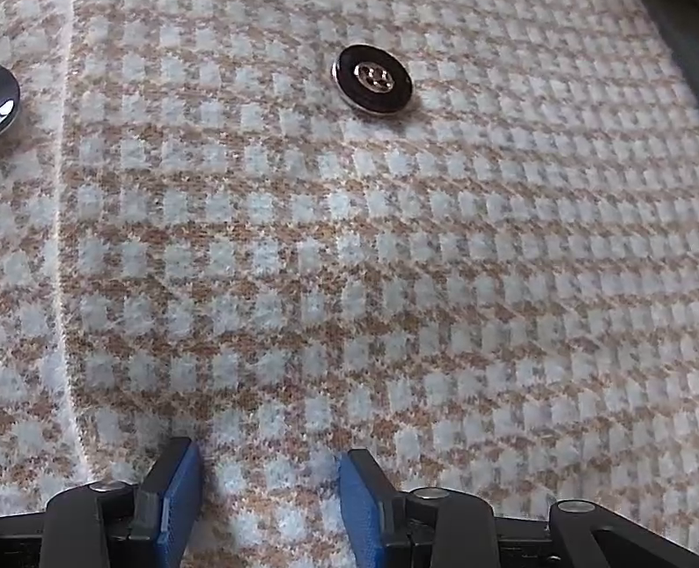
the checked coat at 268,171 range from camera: 178 millimeters
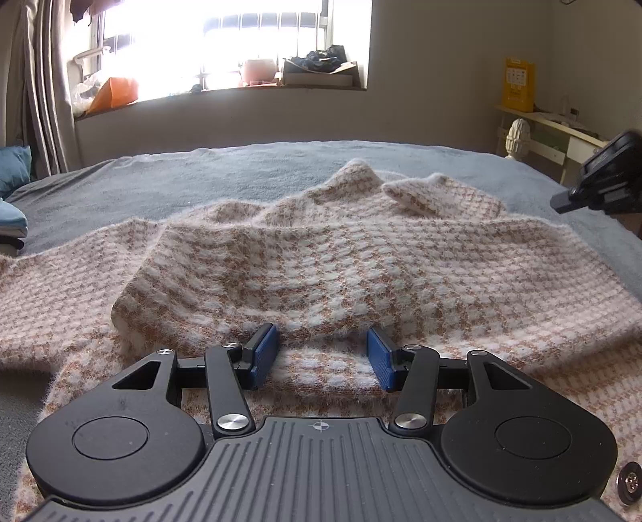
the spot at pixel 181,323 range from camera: 149 millimeters
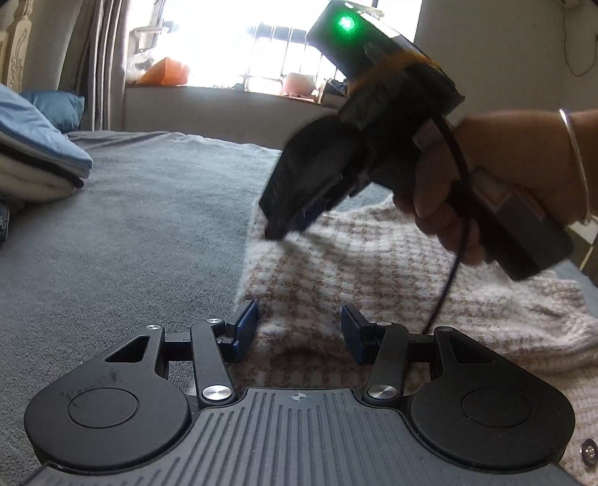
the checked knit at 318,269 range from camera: 180 millimeters
